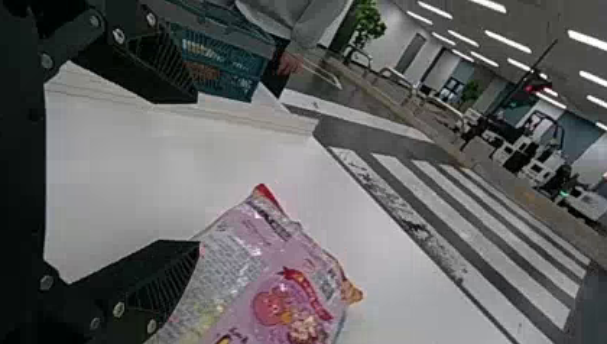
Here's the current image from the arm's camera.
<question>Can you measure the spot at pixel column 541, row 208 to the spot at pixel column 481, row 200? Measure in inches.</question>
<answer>88.5</answer>
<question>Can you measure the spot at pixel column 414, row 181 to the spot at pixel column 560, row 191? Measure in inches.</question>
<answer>249.1</answer>
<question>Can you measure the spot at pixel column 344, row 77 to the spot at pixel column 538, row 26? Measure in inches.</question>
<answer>151.7</answer>
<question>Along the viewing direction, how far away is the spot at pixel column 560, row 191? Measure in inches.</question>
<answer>294.0</answer>
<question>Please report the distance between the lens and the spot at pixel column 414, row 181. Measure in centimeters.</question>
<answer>357.0</answer>
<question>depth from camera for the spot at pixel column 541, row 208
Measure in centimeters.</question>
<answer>568.6</answer>
